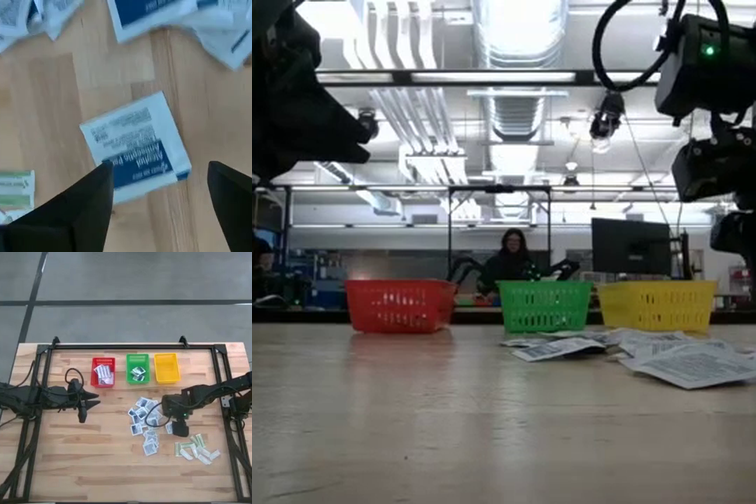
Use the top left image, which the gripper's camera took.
1. Straight-line distance, gripper fingertips to the square white-blue packet at x=137, y=146 in m? Tell me briefly.
0.030 metres in a straight line.
